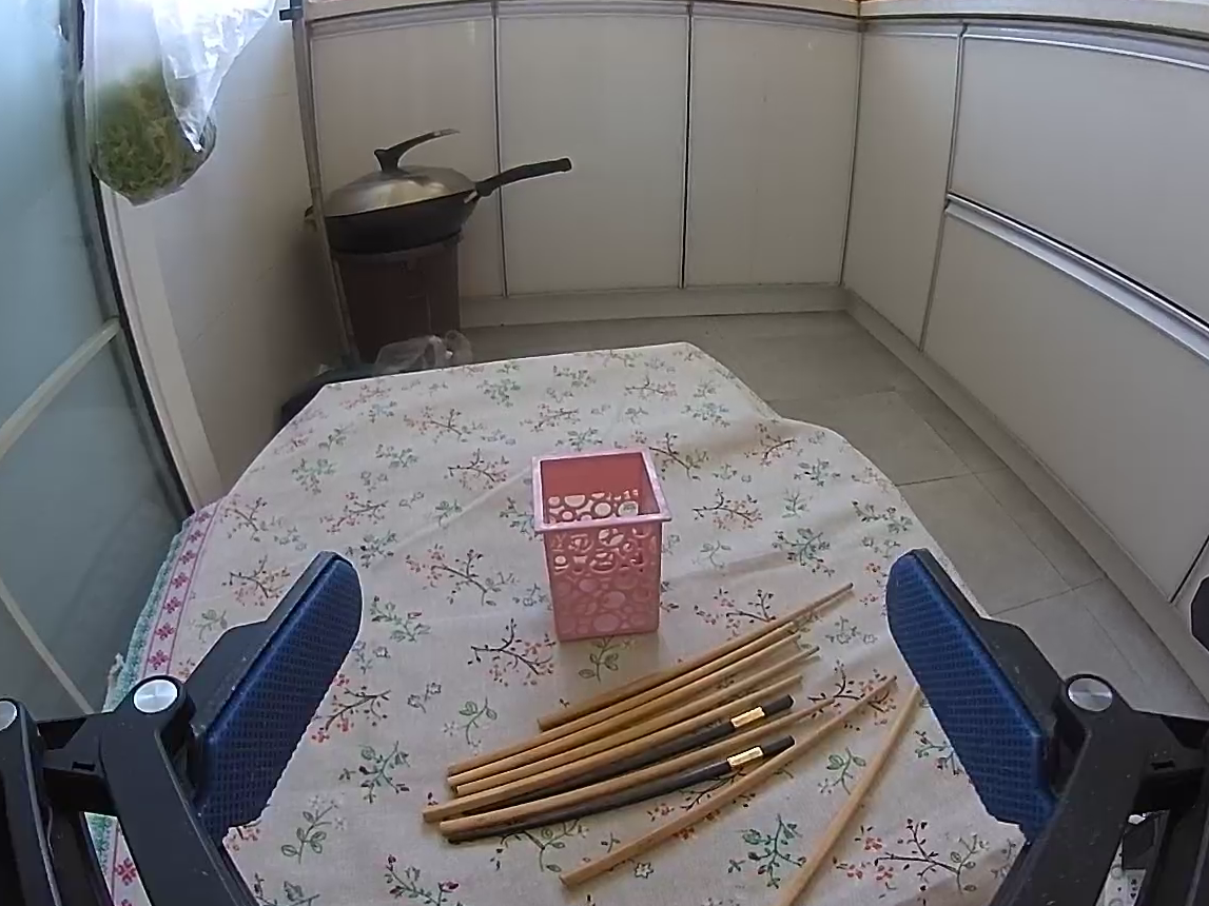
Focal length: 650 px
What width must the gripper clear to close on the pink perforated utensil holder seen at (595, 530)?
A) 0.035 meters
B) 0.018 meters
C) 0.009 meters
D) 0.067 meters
D)

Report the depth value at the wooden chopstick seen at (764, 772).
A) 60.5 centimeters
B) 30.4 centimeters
B)

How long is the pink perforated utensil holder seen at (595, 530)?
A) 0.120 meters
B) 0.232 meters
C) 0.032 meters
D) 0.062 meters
A)

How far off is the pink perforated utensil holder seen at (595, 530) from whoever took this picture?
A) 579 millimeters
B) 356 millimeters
B)

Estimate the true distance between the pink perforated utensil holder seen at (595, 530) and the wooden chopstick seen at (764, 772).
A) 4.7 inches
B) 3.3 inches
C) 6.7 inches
C)

